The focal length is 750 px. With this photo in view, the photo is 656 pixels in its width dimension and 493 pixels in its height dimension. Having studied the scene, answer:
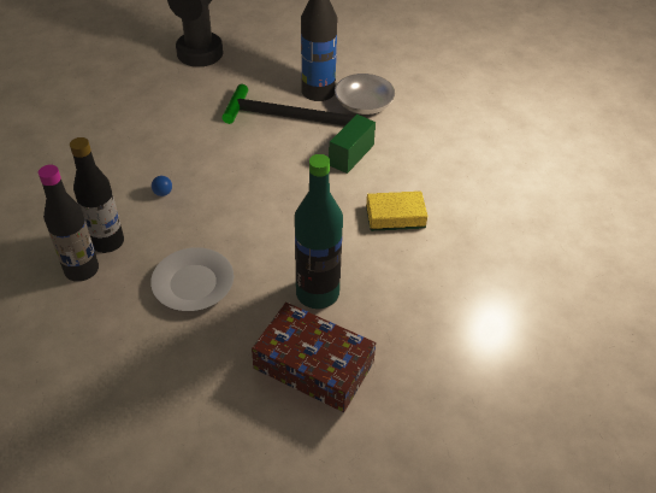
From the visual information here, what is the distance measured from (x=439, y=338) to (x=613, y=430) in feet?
0.974

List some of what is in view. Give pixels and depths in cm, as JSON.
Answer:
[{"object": "bottle", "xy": [318, 40], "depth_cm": 154.6}, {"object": "sponge", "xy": [396, 211], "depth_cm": 138.8}]

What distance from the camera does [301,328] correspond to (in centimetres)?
117.9

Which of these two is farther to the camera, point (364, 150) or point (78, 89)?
point (78, 89)

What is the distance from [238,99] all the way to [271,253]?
1.416ft

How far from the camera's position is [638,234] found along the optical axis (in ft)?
4.619

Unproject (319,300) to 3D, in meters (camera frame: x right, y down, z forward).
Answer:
(-0.014, 0.091, 1.260)

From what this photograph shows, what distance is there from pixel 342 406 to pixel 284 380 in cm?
10.1

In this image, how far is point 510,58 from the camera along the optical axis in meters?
1.790

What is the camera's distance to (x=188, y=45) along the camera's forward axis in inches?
68.01

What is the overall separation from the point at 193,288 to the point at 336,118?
0.516 metres

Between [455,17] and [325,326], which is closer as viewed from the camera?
[325,326]

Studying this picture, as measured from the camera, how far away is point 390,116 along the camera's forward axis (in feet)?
5.354

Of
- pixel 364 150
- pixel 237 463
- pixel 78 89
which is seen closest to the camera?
pixel 237 463

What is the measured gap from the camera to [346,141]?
147.3 cm

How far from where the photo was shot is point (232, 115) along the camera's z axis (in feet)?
5.214

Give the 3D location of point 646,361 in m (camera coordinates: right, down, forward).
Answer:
(0.519, 0.186, 1.218)

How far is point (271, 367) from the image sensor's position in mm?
1162
